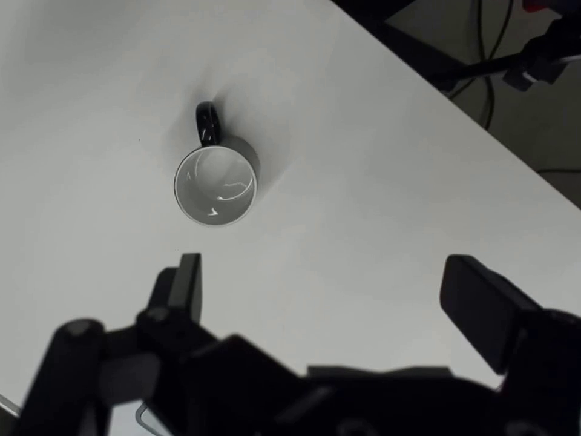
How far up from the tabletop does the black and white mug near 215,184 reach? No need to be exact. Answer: 4 inches
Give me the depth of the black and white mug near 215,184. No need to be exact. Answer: 20 inches
